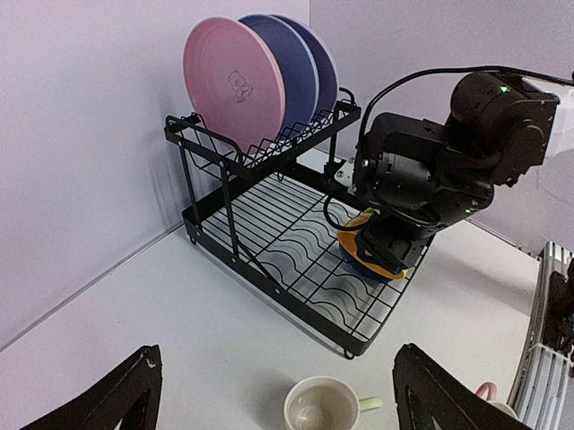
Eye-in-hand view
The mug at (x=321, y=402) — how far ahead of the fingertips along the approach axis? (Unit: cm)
~14.1 cm
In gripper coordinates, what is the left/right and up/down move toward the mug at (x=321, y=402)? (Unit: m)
right: 0.055 m and down: 0.286 m
